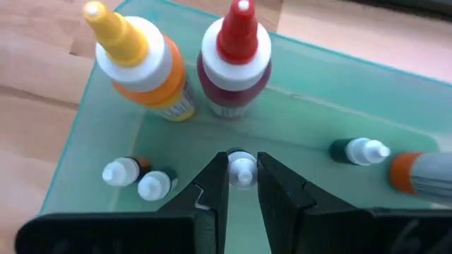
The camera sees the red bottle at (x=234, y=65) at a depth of 3.4in.
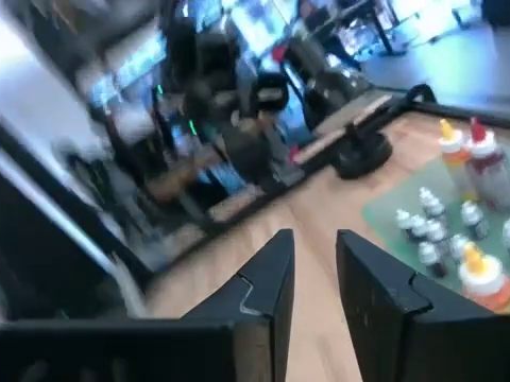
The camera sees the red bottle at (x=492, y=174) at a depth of 15.3in.
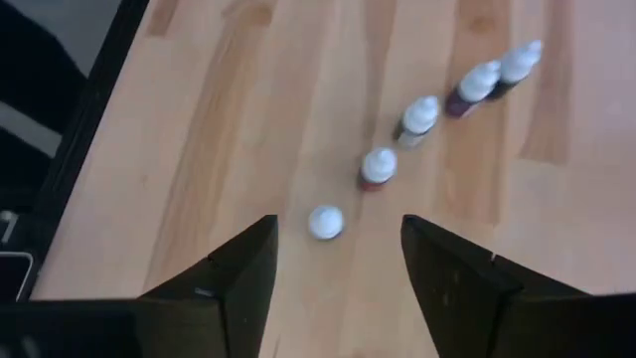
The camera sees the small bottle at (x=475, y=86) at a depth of 7.4in.
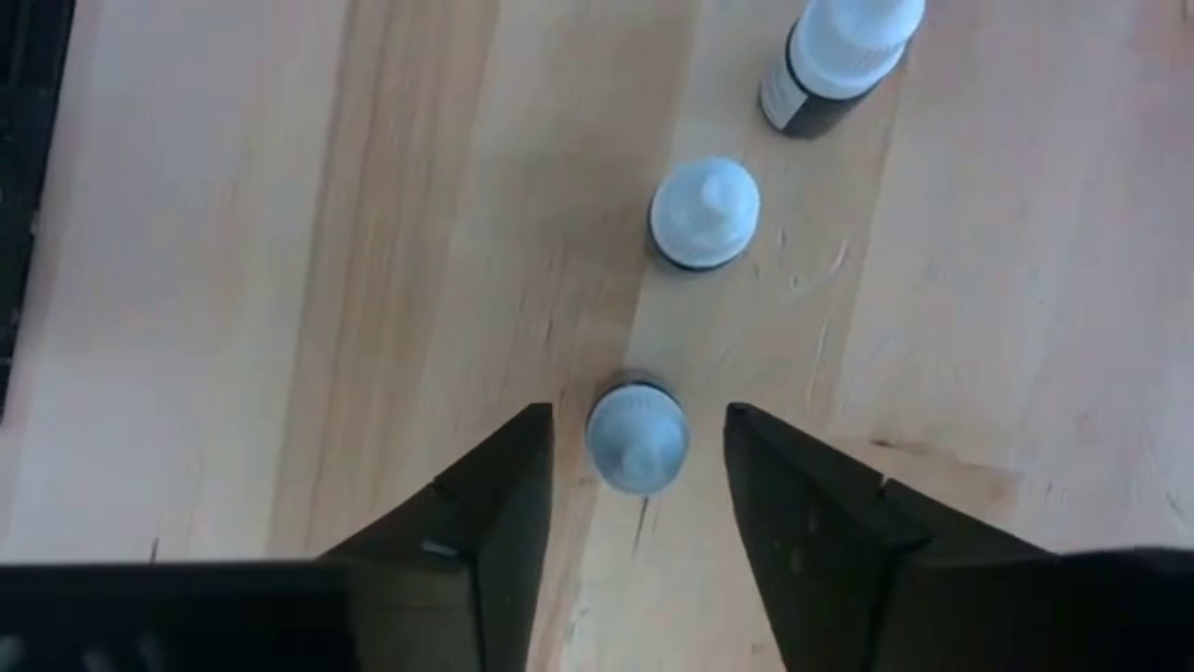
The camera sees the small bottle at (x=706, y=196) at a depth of 3.6in.
